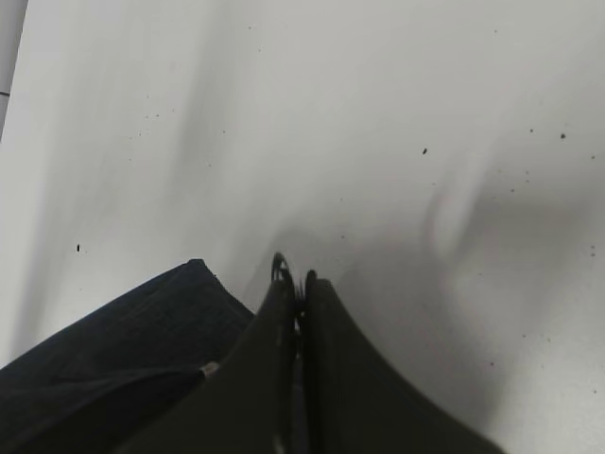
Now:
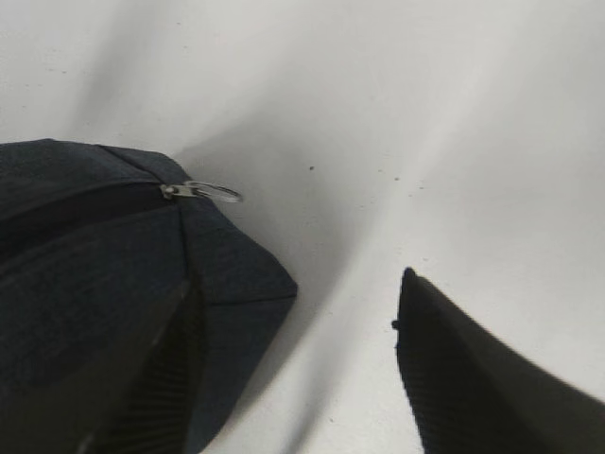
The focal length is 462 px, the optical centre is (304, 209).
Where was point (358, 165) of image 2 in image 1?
[454, 119]
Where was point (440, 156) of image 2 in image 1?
[583, 71]
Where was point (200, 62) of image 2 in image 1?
[252, 56]
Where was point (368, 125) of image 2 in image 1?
[459, 61]
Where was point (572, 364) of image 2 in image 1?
out of view
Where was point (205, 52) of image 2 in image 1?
[255, 42]
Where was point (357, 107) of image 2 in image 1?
[440, 42]
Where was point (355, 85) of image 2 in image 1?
[433, 15]
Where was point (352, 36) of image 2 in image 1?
out of view
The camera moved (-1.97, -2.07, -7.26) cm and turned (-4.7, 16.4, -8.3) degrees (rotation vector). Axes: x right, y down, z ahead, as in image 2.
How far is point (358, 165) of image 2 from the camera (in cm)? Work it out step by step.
In image 1: (454, 119)
Lens distortion: small
With the camera's turn undone = (454, 119) rotated by (4.7, -16.4, 8.3) degrees = (332, 97)
Parallax in y = 97 - 165 = -68 px
Pixels from centre = 97 - 209 = -112 px
Depth = (focal length * move down - pixels from centre * move ahead) / parallax = (462 * (-2.07) - (-112) * (-7.26)) / (-68) = (-956.34 - 813.12) / (-68) = -1769.46 / (-68) = 26.0 cm
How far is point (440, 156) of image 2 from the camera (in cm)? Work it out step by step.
In image 1: (583, 71)
Lens distortion: small
With the camera's turn undone = (583, 71) rotated by (4.7, -16.4, 8.3) degrees = (447, 77)
Parallax in y = 77 - 156 = -79 px
Pixels from centre = 77 - 209 = -132 px
Depth = (focal length * move down - pixels from centre * move ahead) / parallax = (462 * (-2.07) - (-132) * (-7.26)) / (-79) = (-956.34 - 958.32) / (-79) = -1914.66 / (-79) = 24.2 cm
